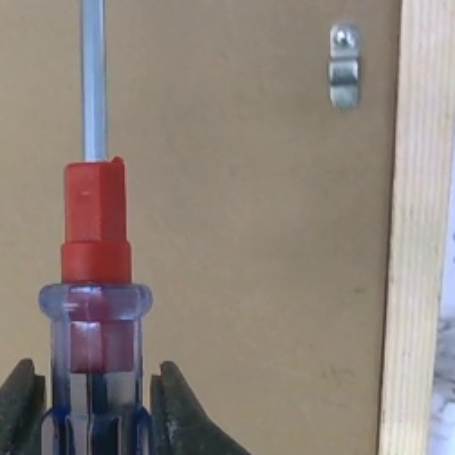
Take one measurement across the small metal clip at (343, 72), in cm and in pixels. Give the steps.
Physical span ≈ 2.3 cm
Endpoints: (342, 107), (345, 24)
Apparent span = √((345 − 342)² + (107 − 24)²) = 83 px
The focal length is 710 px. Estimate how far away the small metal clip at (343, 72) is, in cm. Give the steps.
Depth = focal length × physical span / apparent span = 710 × 2.3 / 83 = 19.7 cm
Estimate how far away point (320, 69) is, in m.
0.205
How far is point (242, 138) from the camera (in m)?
0.222
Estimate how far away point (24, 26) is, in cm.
23.2
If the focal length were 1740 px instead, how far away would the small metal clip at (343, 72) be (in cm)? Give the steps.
Depth = focal length × physical span / apparent span = 1740 × 2.3 / 83 = 48.2 cm
